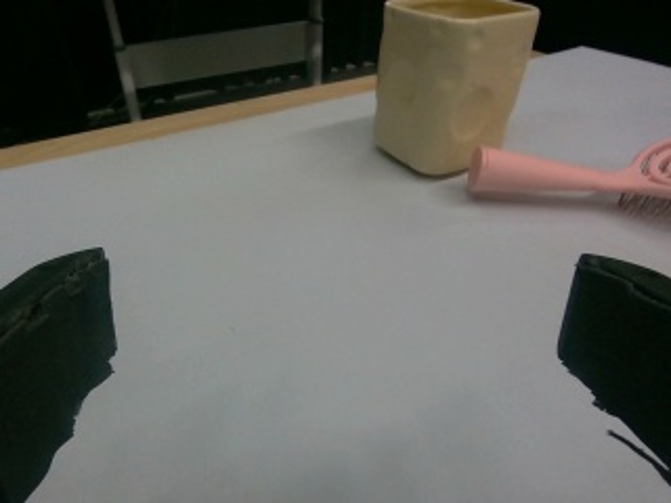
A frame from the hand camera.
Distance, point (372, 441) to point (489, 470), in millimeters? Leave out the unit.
45

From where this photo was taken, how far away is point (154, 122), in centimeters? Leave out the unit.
47.3

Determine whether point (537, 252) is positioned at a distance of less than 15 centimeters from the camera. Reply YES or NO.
NO

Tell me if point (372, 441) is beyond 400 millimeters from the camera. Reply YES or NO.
NO

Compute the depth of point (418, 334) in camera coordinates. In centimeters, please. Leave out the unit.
23.0

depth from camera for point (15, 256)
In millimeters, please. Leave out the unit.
261

